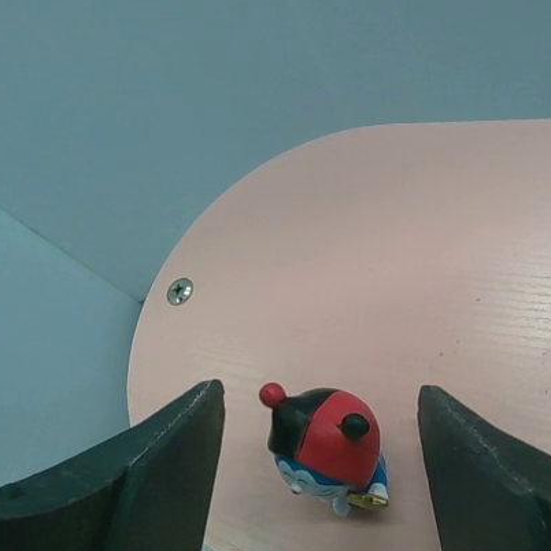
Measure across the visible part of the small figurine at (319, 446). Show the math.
True span: about 2.7 cm
Opposite edges: (275, 455), (379, 436)
Span in the image = sqrt((379 - 275)^2 + (455 - 436)^2) = 106 px
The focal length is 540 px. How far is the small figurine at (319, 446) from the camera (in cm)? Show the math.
Distance from the camera = focal length * true span / span in the image = 540 * 2.7 / 106 = 13.8 cm
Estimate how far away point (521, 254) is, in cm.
17.5
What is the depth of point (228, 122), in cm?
49.6
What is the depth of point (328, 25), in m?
0.417
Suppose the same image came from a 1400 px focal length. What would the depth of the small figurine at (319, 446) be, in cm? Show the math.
Distance from the camera = focal length * true span / span in the image = 1400 * 2.7 / 106 = 35.7 cm
